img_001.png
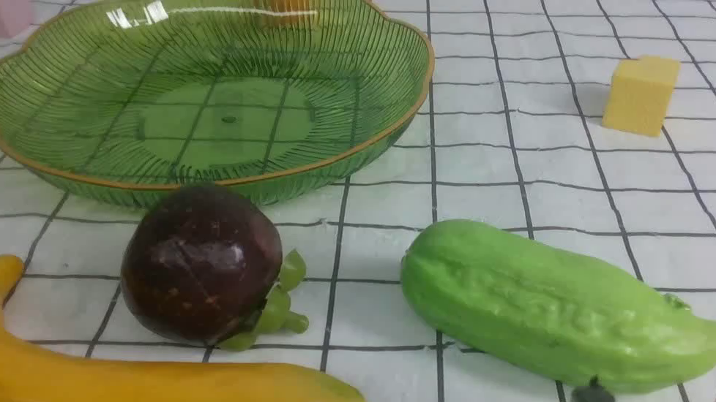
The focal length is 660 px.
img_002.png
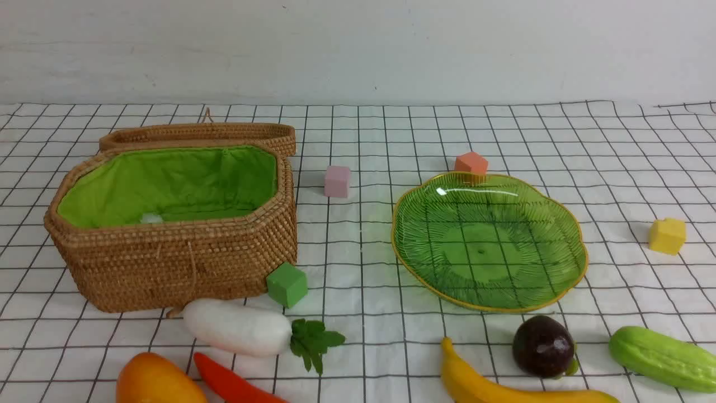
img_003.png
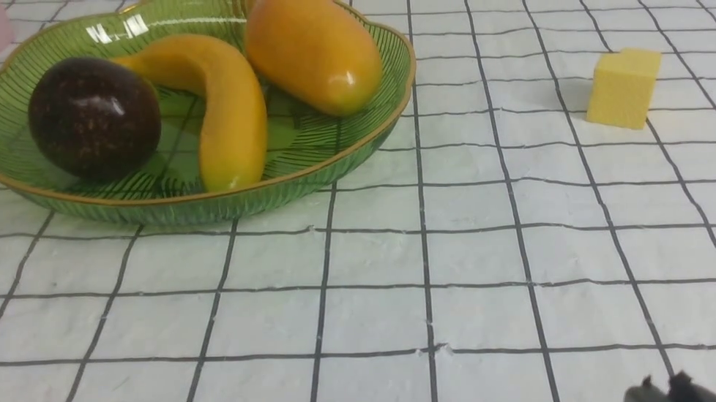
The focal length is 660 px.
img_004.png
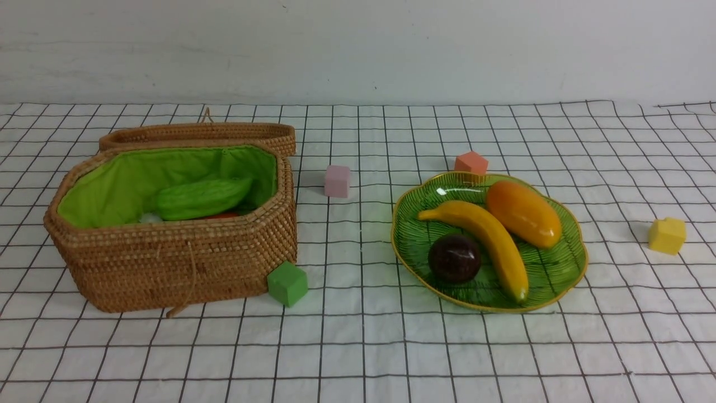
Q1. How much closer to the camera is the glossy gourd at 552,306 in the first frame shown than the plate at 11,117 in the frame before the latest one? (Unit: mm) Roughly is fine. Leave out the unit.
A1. 141

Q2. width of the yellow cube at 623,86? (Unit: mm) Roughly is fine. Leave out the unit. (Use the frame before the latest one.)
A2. 35

